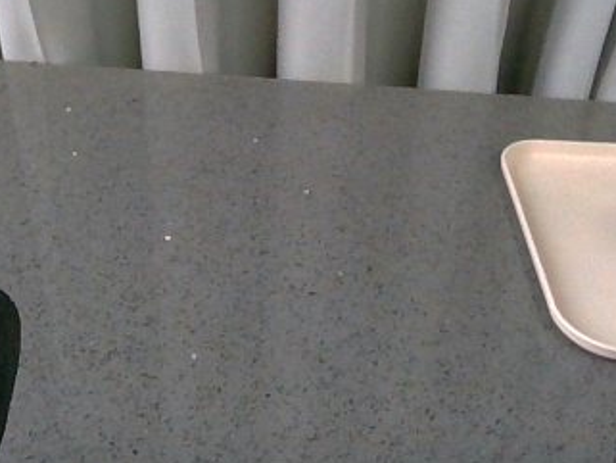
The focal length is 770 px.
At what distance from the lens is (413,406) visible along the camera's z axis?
1.327 feet

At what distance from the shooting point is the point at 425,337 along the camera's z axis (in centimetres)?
44.4

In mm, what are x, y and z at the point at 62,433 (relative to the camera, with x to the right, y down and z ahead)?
(-120, 98, 375)

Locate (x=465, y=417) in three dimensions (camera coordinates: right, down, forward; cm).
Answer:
(7.8, 9.3, 40.1)

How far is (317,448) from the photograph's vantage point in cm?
38.0

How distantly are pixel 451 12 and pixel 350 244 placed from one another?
0.27m

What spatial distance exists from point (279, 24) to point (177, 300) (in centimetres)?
33.2

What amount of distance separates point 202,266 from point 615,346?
0.24 meters

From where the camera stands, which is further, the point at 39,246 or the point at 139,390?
the point at 39,246

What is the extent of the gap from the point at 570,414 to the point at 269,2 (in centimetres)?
44.4

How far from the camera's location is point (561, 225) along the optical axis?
53.8 centimetres

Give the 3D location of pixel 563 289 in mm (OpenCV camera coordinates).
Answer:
(155, 34, 484)

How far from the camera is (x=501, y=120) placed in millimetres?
660

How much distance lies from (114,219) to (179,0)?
0.789ft

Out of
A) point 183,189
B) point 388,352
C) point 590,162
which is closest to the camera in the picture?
point 388,352

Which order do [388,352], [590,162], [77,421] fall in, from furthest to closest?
1. [590,162]
2. [388,352]
3. [77,421]

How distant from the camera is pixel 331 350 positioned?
430mm

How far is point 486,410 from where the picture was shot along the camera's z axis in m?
0.41

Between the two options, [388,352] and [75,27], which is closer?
[388,352]

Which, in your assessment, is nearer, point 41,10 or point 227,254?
point 227,254

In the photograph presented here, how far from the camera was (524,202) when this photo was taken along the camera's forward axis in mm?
558

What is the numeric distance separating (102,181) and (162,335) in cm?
16.8

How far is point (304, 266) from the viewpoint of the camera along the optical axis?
488 mm
